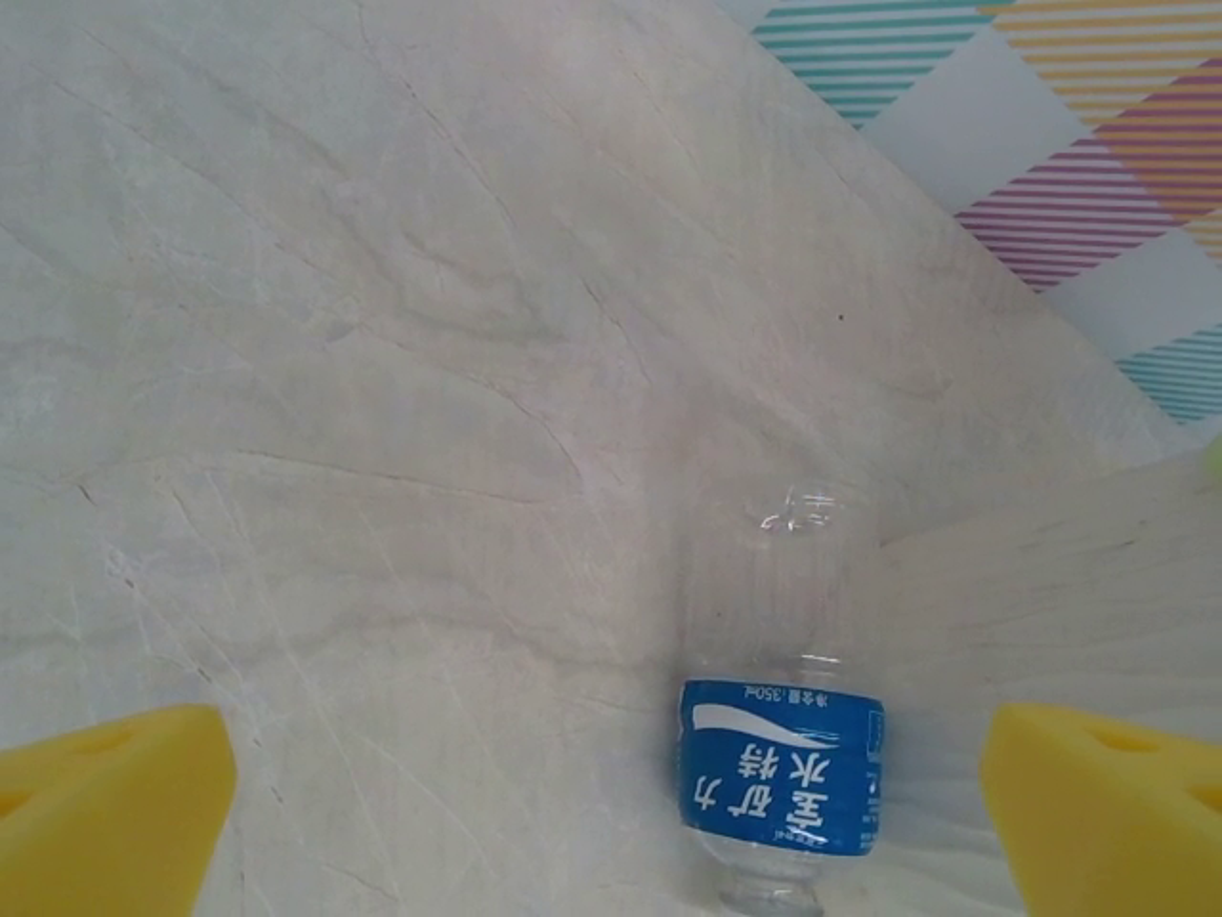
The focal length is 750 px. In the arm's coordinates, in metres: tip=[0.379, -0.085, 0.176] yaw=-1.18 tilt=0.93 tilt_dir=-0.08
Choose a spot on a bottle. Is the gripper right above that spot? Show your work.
Bottle: pixel (778, 767)
Where the gripper would land: (327, 736)
Gap right in the picture ≈ 0.120 m
Gap up in the picture ≈ -0.010 m
Picture right, in the arm's axes = (cos(yaw), sin(yaw)) = (cos(-1.18), sin(-1.18)) = (0.381, -0.925)
Picture up, in the arm's axes = (-sin(yaw), cos(yaw)) = (0.925, 0.381)
Move = gap right × picture right + gap up × picture up = 0.120 × (0.381, -0.925) + (-0.010) × (0.925, 0.381) = (0.036, -0.115) m
New position = tip + move = (0.379, -0.085) + (0.036, -0.115) = (0.415, -0.200) m
Length of the move = √(0.036² + (-0.115)²) = 0.121 m
Lined up (within 0.02 m)? 0.121 ≥ 0.02, so no
